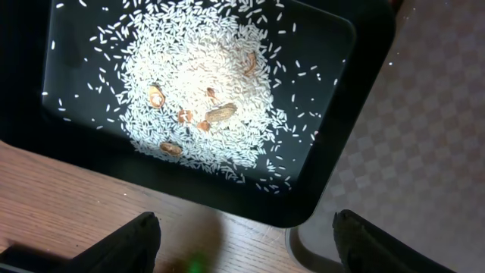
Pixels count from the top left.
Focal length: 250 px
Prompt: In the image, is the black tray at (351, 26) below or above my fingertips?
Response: The black tray at (351, 26) appears above the fingertips in the image.

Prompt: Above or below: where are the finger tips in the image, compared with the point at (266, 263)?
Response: The finger tips appear above the point at (266, 263) in the image.

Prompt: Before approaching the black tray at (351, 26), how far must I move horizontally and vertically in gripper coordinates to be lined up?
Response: It's 8.7 cm right and 6.6 cm up in the gripper's frame.

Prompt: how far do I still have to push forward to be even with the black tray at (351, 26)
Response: 14.6 cm along the approach axis.

